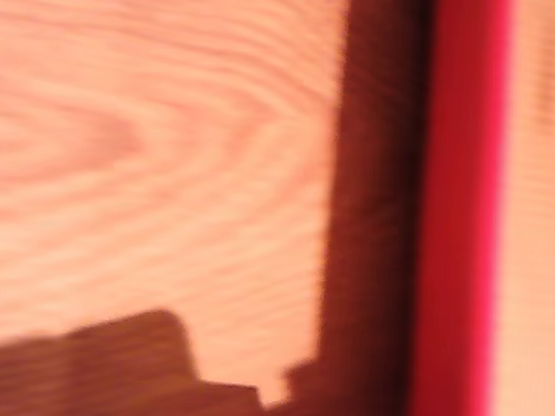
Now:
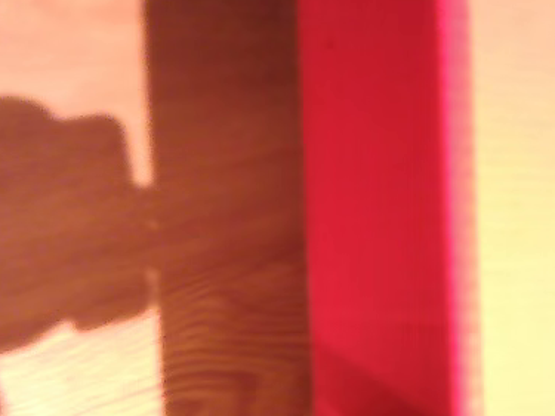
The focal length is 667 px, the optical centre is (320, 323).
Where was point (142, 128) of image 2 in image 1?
out of view
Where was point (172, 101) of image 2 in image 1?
out of view
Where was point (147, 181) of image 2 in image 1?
out of view
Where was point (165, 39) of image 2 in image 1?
out of view
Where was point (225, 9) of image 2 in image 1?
out of view
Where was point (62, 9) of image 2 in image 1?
out of view
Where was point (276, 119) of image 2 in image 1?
out of view
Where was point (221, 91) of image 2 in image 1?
out of view
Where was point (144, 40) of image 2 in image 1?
out of view
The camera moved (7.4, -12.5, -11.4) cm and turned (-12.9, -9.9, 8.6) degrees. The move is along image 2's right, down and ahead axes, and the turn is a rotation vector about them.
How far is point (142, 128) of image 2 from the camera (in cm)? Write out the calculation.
Same point in image 1: out of view, so can't triangulate
Depth ≈ 26.9 cm
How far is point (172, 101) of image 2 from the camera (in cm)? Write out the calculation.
Same point in image 1: out of view, so can't triangulate
Depth ≈ 27.4 cm
